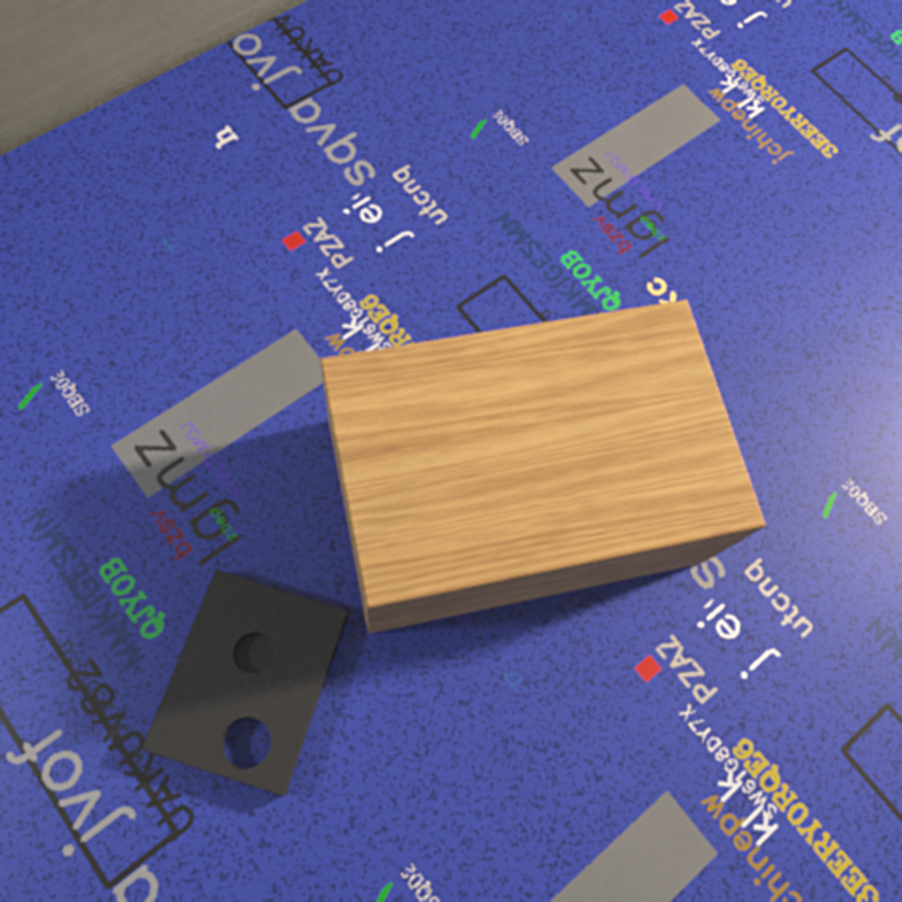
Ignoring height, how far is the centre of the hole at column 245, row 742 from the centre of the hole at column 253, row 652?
about 4.3 centimetres
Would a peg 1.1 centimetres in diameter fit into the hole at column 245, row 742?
yes
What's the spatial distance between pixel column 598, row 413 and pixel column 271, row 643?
about 20.5 centimetres
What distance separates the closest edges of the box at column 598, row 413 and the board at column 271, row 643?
about 0.8 centimetres
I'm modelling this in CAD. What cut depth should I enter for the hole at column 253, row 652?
about 0.7 centimetres
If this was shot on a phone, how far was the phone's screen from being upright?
about 70 deg
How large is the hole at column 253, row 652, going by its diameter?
about 2.1 centimetres
